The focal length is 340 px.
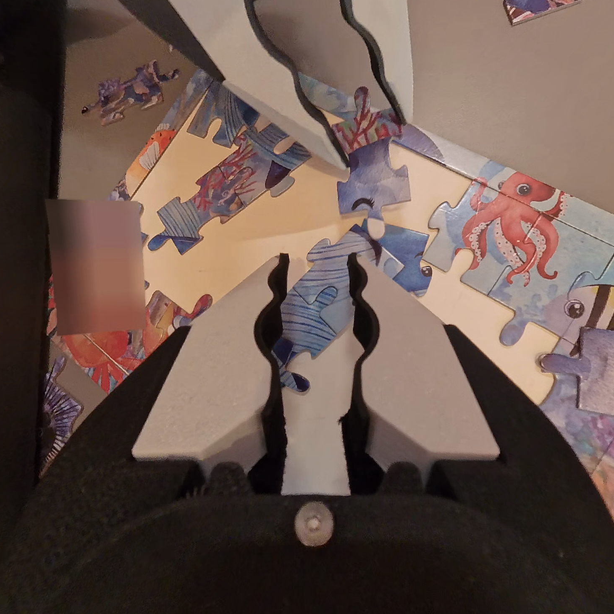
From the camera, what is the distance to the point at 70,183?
0.23 m

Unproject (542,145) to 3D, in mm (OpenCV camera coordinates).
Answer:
(114, -78, 156)

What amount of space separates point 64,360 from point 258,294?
169mm

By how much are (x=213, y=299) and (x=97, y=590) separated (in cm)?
15.1

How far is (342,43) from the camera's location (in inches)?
7.50

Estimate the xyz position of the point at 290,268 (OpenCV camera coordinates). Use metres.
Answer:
(-0.009, -0.021, 0.181)

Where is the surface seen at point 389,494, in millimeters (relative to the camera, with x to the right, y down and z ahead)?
(14, 31, 57)

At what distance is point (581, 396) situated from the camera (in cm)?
13.9

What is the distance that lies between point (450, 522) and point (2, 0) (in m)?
0.36

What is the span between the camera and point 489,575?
1.80 inches

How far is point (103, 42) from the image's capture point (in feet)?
0.78

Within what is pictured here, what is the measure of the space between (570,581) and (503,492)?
0.045ft

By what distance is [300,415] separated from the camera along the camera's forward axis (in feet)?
0.55

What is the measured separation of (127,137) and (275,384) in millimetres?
222

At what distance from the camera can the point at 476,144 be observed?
0.16 m

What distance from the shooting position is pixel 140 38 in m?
0.23

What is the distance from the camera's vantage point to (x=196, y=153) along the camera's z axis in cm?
20.6

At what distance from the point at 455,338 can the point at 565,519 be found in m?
0.04
